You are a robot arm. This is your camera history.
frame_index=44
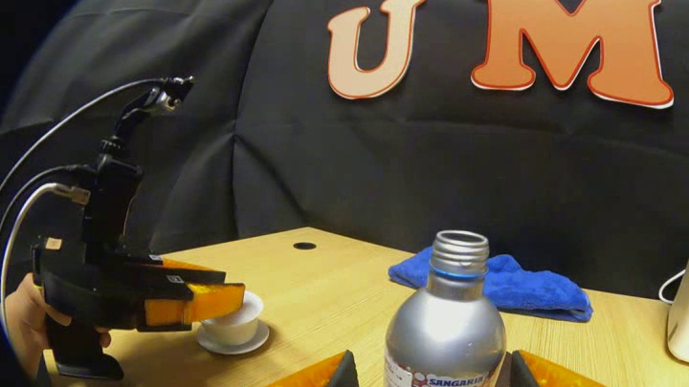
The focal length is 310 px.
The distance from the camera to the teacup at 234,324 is 28.3 cm.
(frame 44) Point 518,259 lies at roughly 51.4 cm from the camera.
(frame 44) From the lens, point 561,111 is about 41.5 cm away.
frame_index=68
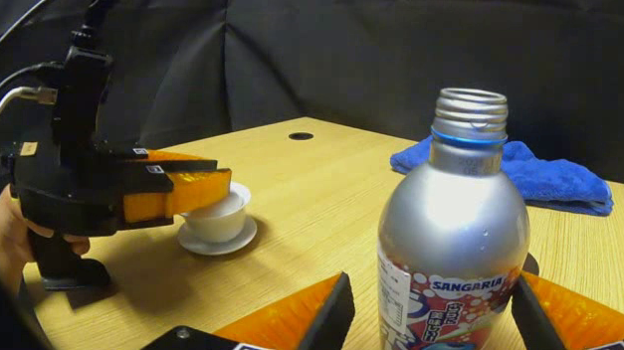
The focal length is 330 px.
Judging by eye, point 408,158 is 49.4 cm from the camera.
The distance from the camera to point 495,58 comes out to 43.7 cm.
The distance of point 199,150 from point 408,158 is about 42.7 cm.
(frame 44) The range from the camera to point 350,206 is 76.8 cm.
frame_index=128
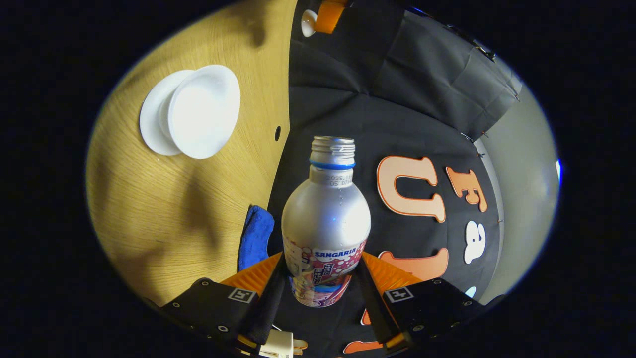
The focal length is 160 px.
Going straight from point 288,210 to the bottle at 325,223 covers 2.5 cm.
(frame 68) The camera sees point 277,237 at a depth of 35.4 cm.
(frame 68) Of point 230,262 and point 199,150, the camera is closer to point 230,262.
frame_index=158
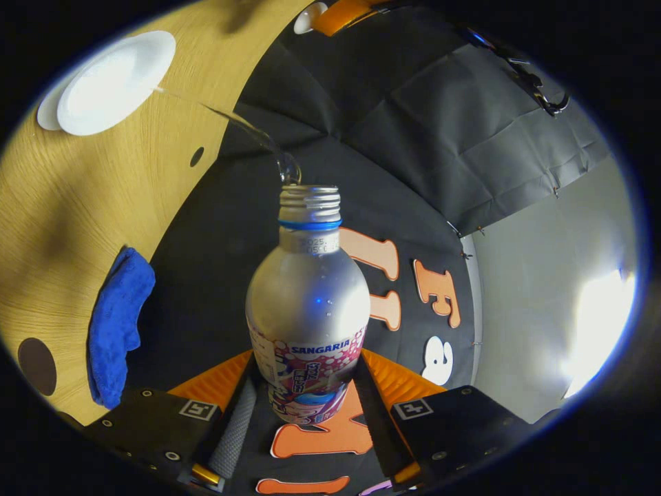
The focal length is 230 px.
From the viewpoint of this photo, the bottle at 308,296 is 8.2 cm away.
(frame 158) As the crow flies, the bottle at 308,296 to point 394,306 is 63.6 cm.
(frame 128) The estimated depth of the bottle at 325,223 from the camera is 8.1 cm.
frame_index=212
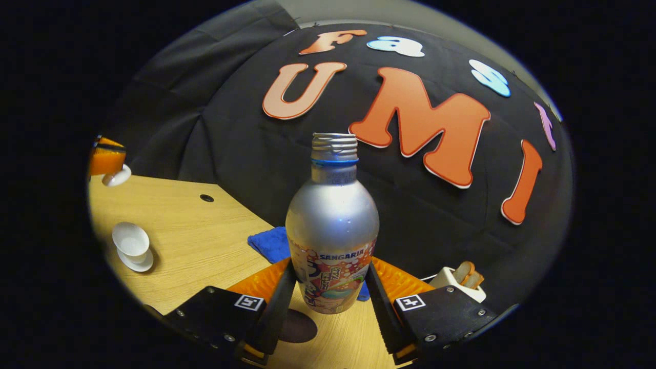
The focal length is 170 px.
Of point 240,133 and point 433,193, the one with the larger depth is point 240,133.
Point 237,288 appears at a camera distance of 8.0 cm.
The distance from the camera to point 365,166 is 41.4 cm.
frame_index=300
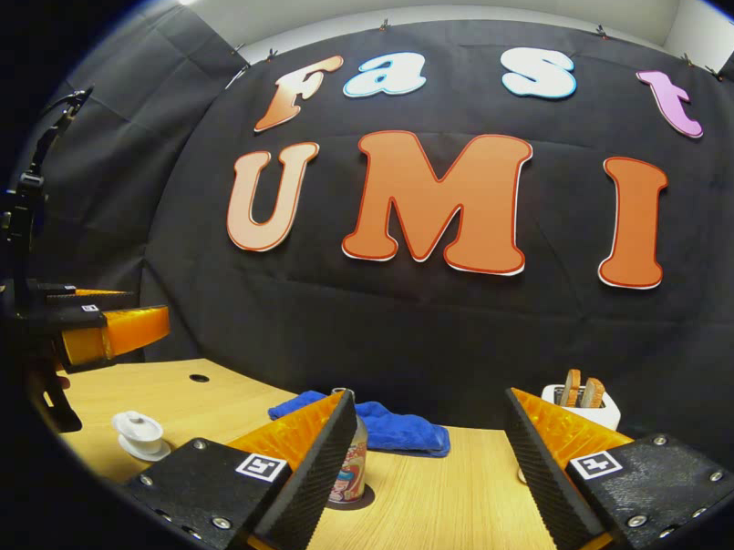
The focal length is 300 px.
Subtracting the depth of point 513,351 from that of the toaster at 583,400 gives -15.9 cm.
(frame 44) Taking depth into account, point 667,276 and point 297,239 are 85.1 cm apart.
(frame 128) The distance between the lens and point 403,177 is 55.8 cm.
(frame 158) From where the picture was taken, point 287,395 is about 9.9 cm away.
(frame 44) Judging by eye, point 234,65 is 93.5 cm from the camera.
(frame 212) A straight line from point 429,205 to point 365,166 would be 20.4 cm long.
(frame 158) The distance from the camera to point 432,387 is 7.8 cm.
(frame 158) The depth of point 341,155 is 75.9 cm.
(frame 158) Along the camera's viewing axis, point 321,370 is 8.8 cm out.
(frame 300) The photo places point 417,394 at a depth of 57.6 cm.
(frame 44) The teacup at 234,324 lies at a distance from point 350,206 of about 51.7 cm.
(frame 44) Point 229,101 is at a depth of 94.3 cm.
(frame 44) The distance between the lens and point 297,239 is 77.5 cm.
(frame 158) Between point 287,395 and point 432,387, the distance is 8.0 cm.
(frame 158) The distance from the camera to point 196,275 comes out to 33.5 cm.
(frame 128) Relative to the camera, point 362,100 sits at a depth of 67.1 cm.
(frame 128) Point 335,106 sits 66.9 cm from the camera.
